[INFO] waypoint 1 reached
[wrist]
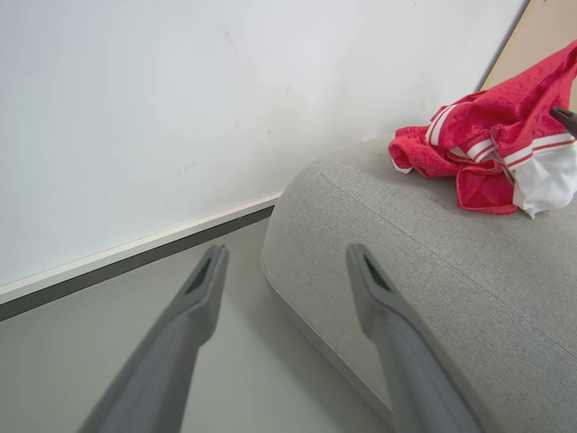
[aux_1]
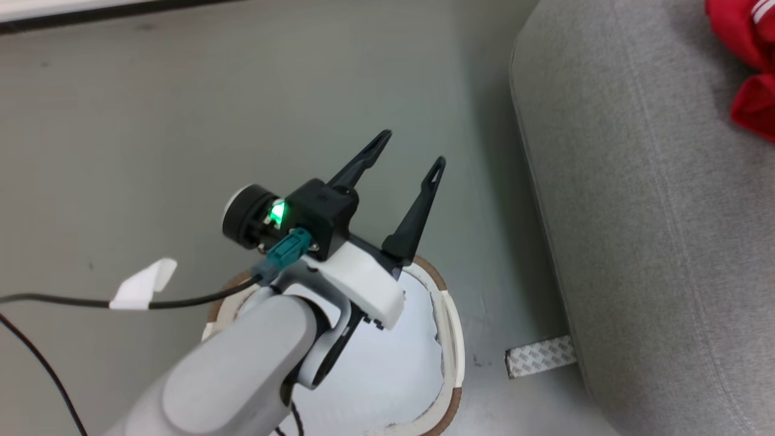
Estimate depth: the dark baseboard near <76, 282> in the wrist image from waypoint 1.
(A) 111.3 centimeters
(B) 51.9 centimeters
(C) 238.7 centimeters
(B) 51.9 centimeters
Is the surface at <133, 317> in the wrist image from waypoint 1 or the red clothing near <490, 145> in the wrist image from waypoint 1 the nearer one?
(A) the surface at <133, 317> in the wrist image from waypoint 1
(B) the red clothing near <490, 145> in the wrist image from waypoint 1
(B) the red clothing near <490, 145> in the wrist image from waypoint 1
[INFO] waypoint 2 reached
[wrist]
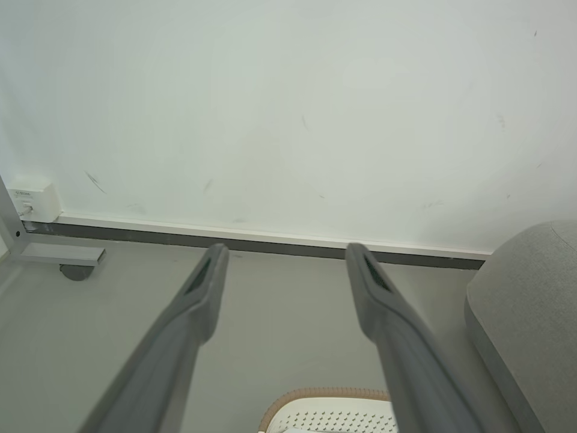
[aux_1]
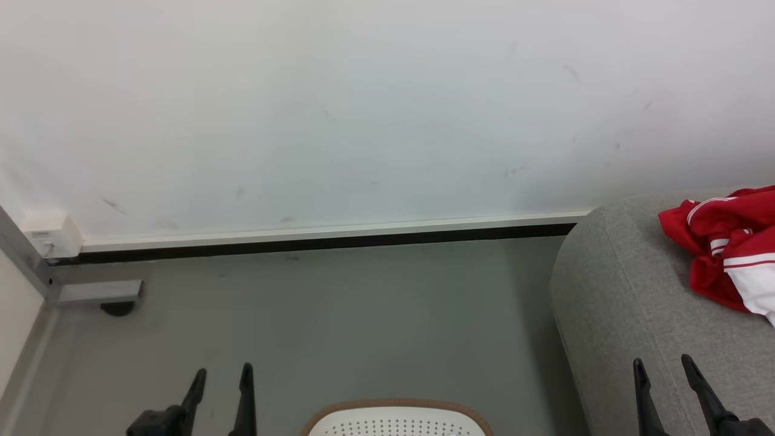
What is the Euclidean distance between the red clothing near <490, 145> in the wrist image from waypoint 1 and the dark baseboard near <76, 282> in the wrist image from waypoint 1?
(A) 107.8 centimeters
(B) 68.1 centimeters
(B) 68.1 centimeters
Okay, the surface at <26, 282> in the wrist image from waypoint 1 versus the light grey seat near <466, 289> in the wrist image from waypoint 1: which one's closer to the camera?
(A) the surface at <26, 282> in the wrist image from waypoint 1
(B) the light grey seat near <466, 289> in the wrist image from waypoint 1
(B) the light grey seat near <466, 289> in the wrist image from waypoint 1
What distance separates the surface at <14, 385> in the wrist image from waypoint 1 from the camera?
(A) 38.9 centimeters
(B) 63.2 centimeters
(A) 38.9 centimeters
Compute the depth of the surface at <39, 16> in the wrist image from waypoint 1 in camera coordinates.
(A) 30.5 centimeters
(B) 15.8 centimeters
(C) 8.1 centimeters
(A) 30.5 centimeters
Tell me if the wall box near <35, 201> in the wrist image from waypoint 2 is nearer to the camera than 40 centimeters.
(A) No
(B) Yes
(A) No
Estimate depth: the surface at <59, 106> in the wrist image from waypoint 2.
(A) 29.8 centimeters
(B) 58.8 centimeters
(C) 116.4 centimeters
(B) 58.8 centimeters
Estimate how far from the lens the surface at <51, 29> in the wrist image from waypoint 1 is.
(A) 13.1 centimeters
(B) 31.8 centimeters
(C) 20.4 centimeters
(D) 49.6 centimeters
(B) 31.8 centimeters
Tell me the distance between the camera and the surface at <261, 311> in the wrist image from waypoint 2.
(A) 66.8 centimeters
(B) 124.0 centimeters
(A) 66.8 centimeters
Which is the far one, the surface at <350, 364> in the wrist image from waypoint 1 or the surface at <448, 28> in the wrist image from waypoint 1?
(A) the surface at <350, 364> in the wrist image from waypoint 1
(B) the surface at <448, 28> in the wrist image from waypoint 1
(B) the surface at <448, 28> in the wrist image from waypoint 1
